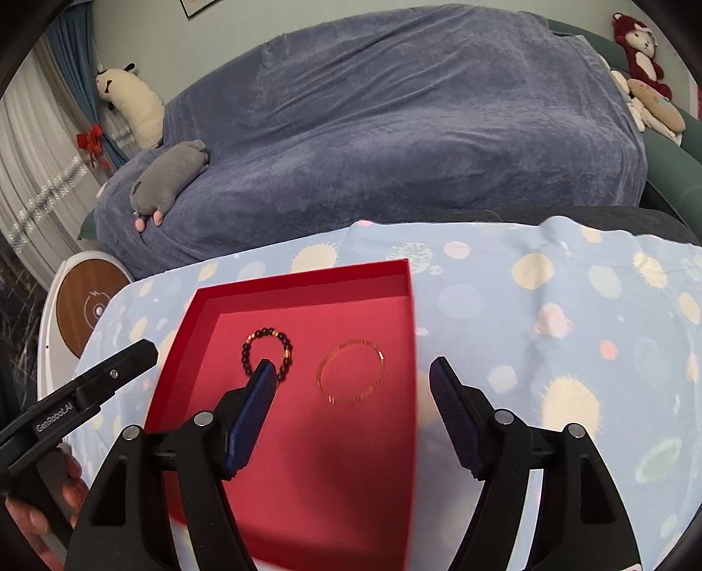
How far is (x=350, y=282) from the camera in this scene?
252 millimetres

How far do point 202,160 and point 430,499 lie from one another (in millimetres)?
1371

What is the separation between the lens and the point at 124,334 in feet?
1.213

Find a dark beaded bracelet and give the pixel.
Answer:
(266, 348)

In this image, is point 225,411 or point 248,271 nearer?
point 225,411

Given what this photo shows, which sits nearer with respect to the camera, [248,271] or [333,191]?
[248,271]

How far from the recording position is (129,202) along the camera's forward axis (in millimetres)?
840

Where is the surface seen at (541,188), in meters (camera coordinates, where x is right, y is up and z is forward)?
(0.543, 0.308, 0.601)

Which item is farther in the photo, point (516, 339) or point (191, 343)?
point (191, 343)

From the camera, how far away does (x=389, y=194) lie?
695 millimetres

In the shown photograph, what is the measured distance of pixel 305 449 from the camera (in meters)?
0.190

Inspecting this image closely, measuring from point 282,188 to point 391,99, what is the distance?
1.729 feet

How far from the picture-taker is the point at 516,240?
265mm

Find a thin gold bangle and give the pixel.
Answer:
[351, 371]

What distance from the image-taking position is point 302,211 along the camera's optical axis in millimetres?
751

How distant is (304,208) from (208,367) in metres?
0.581

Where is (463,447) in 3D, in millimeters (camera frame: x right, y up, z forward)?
(36, -49, 73)

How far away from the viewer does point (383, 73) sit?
30.28 inches

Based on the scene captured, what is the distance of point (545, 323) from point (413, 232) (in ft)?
0.613
